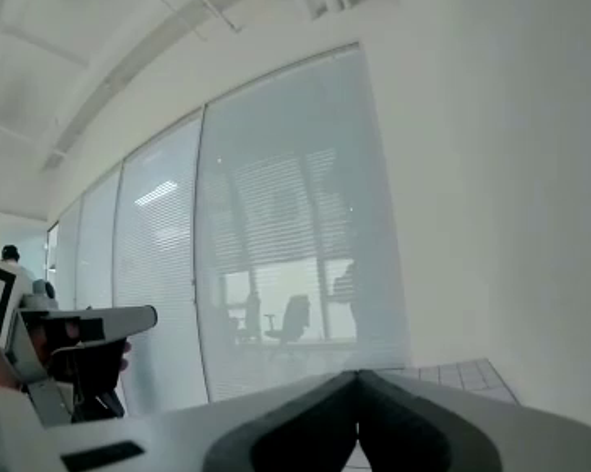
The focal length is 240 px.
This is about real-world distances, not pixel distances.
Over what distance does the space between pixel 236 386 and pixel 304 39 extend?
77.69 inches

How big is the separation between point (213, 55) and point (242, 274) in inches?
66.80

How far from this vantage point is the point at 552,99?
0.614 feet

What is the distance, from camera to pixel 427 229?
0.812 metres

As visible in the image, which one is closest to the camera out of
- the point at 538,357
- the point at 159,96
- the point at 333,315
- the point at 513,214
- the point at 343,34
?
the point at 538,357

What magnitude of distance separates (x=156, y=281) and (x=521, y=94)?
1.862 meters

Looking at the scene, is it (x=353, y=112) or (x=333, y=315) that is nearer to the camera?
(x=333, y=315)

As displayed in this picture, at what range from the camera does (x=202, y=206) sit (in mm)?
1407

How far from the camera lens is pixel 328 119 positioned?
3.625 ft

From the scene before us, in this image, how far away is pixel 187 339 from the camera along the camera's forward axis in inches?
52.74

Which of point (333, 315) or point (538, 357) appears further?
point (333, 315)

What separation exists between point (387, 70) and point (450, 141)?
1.630 feet

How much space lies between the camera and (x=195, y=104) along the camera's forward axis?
164.7 cm

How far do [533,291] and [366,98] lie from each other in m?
1.049

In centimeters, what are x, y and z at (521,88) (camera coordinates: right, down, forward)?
(34.6, -25.6, 25.8)

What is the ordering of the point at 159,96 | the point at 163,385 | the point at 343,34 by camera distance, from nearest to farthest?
the point at 343,34 → the point at 163,385 → the point at 159,96

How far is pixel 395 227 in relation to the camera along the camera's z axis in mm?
879

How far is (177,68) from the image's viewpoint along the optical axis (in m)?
1.955

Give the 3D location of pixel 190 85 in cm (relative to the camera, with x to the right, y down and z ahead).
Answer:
(-84.2, -114.2, 175.4)

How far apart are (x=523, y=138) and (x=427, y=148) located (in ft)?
2.003

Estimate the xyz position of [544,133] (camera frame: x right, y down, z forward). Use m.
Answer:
(0.342, -0.161, 0.224)

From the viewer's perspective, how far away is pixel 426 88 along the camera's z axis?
0.894m

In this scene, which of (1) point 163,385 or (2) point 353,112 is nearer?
(2) point 353,112
